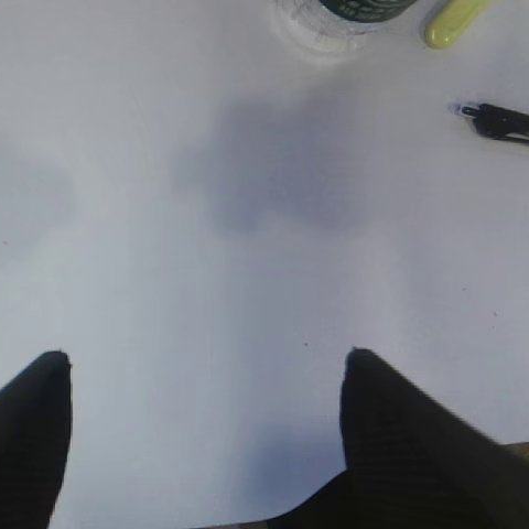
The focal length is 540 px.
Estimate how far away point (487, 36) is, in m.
0.287
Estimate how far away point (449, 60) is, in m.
0.285
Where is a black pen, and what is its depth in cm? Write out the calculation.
Position in the image: (505, 122)
Edge pixels: (499, 140), (508, 108)
Size in the image = sqrt((508 - 499)**2 + (140 - 108)**2) = 33 px
True size ~ 1.7 cm
Distance from the camera = focal length * true size / size in the image = 540 * 1.7 / 33 = 27.8 cm
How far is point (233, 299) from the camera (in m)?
0.275
